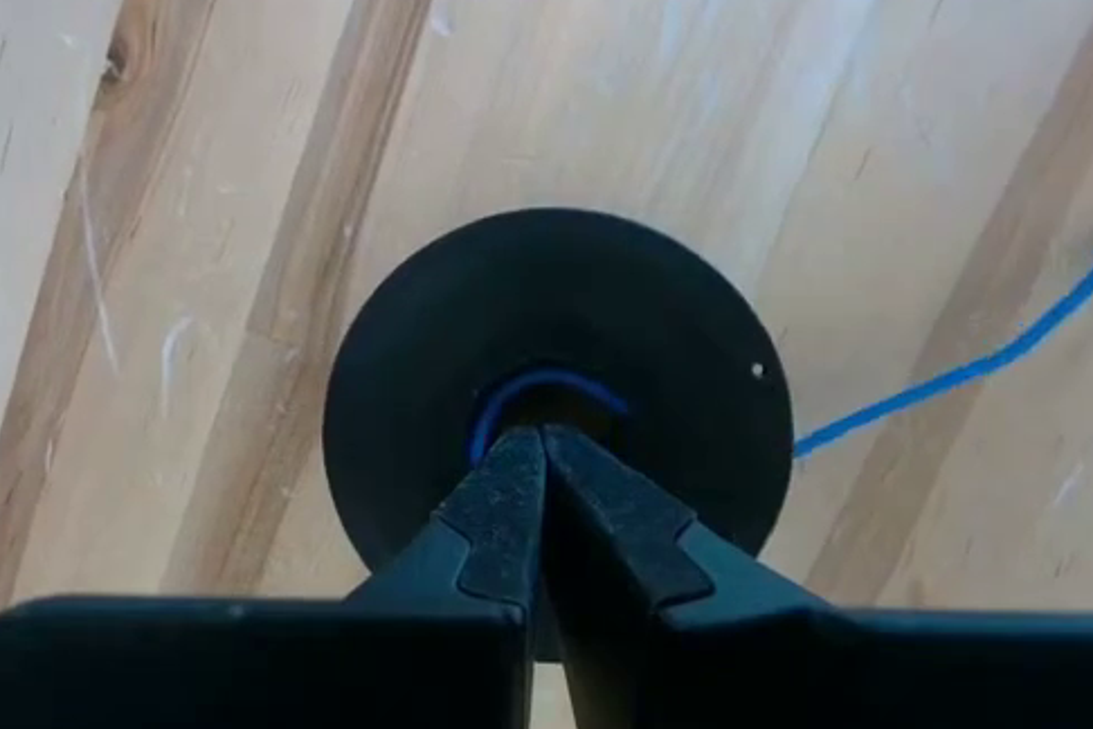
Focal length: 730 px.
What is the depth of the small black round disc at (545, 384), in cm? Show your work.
True span: about 8.1 cm
Edge pixels: (327, 394), (783, 375)
Span in pixels = sqrt((783 - 327)^2 + (394 - 375)^2) = 456 px
Depth = focal length * true span / span in pixels = 730 * 8.1 / 456 = 13.0 cm
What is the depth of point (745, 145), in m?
0.129
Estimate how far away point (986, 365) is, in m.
0.128
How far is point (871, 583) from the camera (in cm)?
13.2
